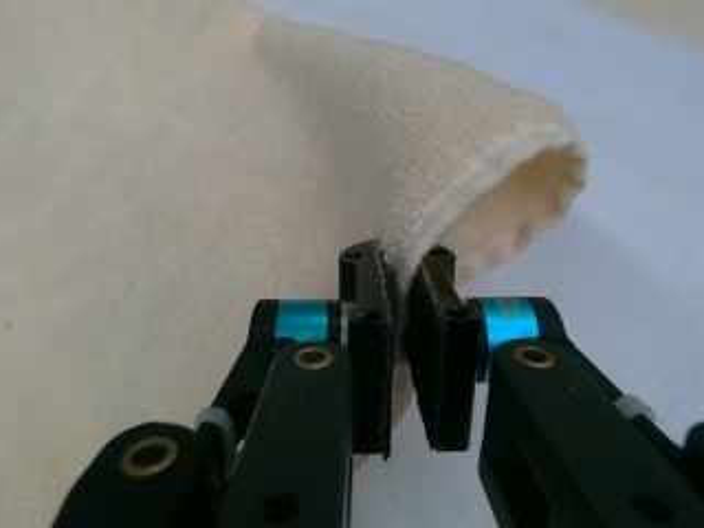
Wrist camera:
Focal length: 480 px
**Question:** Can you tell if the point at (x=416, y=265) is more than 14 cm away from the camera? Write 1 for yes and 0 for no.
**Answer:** 0

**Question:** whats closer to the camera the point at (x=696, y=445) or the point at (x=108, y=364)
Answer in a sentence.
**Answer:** The point at (x=696, y=445) is closer to the camera.

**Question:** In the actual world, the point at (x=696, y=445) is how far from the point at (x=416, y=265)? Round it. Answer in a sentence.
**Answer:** My estimate is 6 cm.

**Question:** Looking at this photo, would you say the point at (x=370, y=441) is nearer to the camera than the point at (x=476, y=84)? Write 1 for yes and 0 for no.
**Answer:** 1

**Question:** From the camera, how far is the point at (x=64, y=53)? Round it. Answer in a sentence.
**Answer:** That's 25 cm.

